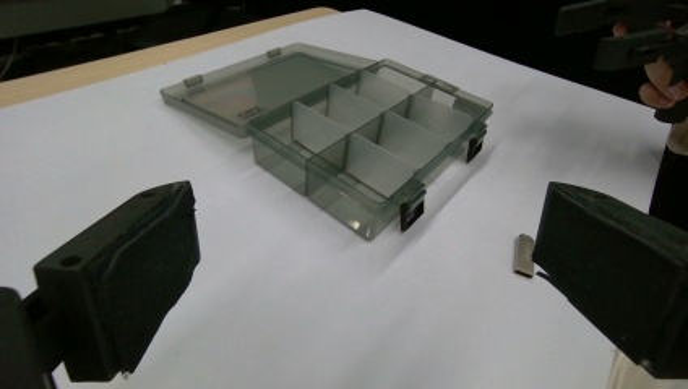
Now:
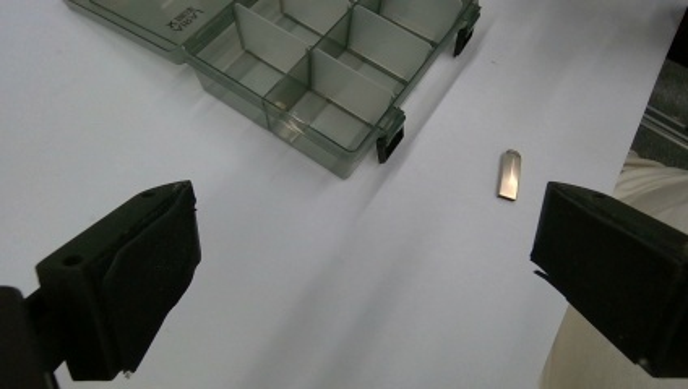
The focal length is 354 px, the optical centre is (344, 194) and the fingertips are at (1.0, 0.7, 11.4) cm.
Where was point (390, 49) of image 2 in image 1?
[413, 146]
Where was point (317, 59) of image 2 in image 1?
[353, 142]
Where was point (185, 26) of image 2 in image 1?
[250, 117]
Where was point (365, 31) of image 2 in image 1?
[394, 131]
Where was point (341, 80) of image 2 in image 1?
[372, 158]
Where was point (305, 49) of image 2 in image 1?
[345, 133]
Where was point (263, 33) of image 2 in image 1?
[312, 123]
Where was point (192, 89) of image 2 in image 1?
[245, 161]
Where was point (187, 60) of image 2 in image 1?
[250, 132]
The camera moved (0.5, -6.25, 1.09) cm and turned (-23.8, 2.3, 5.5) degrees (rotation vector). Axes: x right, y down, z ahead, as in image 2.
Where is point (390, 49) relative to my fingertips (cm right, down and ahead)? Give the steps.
Same point in image 1: (413, 146)
Lens distortion: small
Corrected for the turn = (413, 146) rotated by (23.8, -2.3, -5.5) degrees = (395, -29)
Parallax in y = -29 - 49 = -78 px
Pixels from centre = -29 - 194 = -223 px
Depth = (focal length * move down - pixels from centre * move ahead) / parallax = (354 * (-6.25) - (-223) * 1.09) / (-78) = (-2212.5 - (-243.07)) / (-78) = -1969.43 / (-78) = 25.2 cm
Right of the camera = (x - centre x) * depth / focal length = (390 - 344) * 25.2 / 354 = 3.3 cm
Down from the camera = (y - centre y) * depth / focal length = (49 - 194) * 25.2 / 354 = -10.3 cm
Offset = (right, down, depth) - fingertips = (3.3, -10.3, 25.2) - (1.0, 0.7, 11.4) = (2.3, -11.0, 13.8) cm
Would closing now pinch that exact spot? no
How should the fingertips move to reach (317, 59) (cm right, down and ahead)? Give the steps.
Same point in image 1: (353, 142)
Lens distortion: small
Corrected for the turn = (353, 142) rotated by (23.8, -2.3, -5.5) degrees = (325, -28)
Parallax in y = -28 - 59 = -87 px
Pixels from centre = -28 - 194 = -222 px
Depth = (focal length * move down - pixels from centre * move ahead) / parallax = (354 * (-6.25) - (-222) * 1.09) / (-87) = (-2212.5 - (-241.98)) / (-87) = -1970.52 / (-87) = 22.6 cm
Right of the camera = (x - centre x) * depth / focal length = (317 - 344) * 22.6 / 354 = -1.7 cm
Down from the camera = (y - centre y) * depth / focal length = (59 - 194) * 22.6 / 354 = -8.6 cm
Offset = (right, down, depth) - fingertips = (-1.7, -8.6, 22.6) - (1.0, 0.7, 11.4) = (-2.7, -9.3, 11.2) cm
Would closing now pinch that exact spot? no
